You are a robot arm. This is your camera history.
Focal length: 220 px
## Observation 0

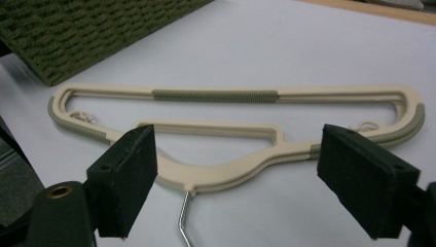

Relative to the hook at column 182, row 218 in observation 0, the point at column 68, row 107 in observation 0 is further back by 0.11 m.
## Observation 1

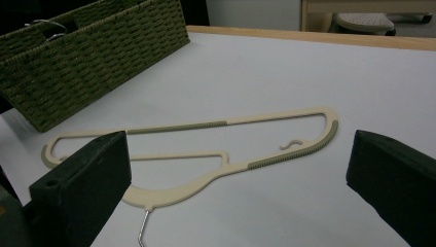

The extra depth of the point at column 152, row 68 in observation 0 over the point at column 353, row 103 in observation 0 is 0.09 m.
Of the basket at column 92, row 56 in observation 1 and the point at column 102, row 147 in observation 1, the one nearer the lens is the point at column 102, row 147 in observation 1.
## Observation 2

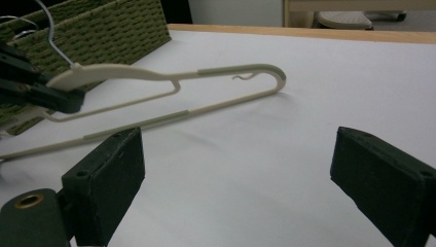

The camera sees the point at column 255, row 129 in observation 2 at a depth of 0.26 m.
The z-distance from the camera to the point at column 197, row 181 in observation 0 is 0.19 m.
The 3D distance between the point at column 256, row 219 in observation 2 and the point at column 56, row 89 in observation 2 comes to 0.22 m.
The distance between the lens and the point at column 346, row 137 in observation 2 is 0.09 m.
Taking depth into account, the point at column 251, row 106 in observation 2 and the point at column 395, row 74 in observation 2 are 0.19 m apart.
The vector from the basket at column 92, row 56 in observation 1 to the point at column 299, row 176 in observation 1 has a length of 0.39 m.
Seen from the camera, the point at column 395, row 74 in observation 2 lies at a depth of 0.29 m.
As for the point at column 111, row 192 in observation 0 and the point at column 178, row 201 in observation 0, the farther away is the point at column 178, row 201 in observation 0.
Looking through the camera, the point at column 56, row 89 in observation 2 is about 0.21 m away.
